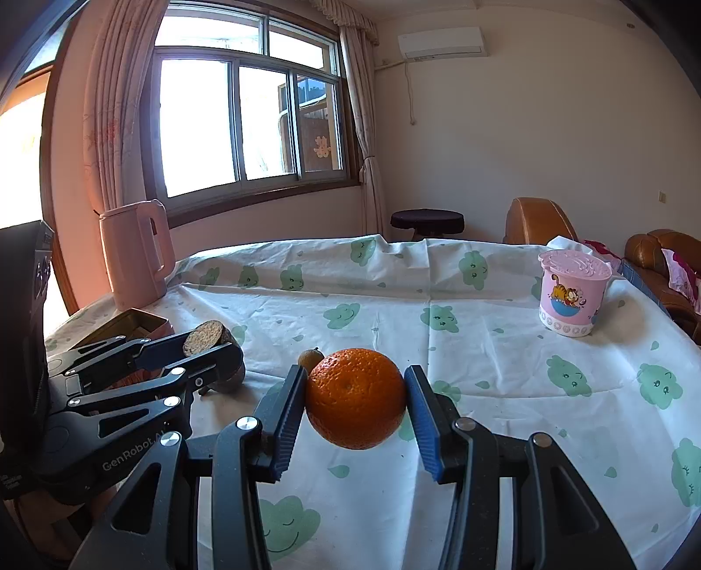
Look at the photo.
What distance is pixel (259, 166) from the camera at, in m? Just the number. 1.536
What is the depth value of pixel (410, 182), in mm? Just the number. 2336
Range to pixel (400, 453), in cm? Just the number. 16.3
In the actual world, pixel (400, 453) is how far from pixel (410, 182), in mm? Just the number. 2551
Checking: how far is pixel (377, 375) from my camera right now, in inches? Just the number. 4.2
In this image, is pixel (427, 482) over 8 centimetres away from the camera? yes
